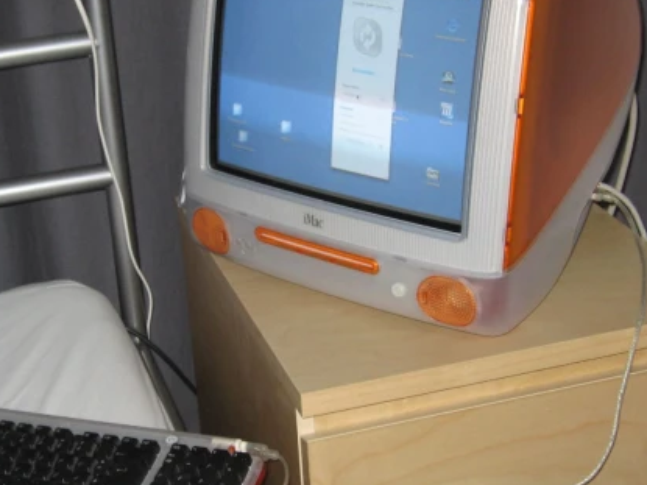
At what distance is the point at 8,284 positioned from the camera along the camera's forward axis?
4.71ft

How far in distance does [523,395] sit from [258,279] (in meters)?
0.28

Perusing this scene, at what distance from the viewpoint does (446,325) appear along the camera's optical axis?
0.98 meters

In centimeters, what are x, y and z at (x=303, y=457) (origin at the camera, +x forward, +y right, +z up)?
(94, -2, -18)

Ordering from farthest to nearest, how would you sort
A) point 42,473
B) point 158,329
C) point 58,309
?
point 158,329, point 58,309, point 42,473

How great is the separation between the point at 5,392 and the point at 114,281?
1.38 feet

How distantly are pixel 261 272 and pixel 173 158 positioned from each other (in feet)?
1.16

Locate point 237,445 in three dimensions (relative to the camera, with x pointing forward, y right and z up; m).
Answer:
(0.92, -0.07, -0.16)

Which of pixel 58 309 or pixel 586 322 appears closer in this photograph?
pixel 586 322

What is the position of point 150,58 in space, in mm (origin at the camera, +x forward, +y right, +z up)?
(1374, -208, 221)

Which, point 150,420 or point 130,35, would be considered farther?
point 130,35

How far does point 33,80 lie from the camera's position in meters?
1.34

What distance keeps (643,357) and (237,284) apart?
376 millimetres

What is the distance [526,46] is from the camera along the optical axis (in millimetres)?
883

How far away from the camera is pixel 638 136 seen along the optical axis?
62.2 inches

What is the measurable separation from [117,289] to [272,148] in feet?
1.49

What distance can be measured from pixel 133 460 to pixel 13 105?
1.98 feet

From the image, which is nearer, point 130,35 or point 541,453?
point 541,453

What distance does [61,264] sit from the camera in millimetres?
1435

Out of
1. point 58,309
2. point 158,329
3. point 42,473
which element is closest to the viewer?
point 42,473

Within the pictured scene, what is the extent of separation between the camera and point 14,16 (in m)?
1.31

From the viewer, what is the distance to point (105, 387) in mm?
1047

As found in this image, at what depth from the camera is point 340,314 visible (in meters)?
1.04
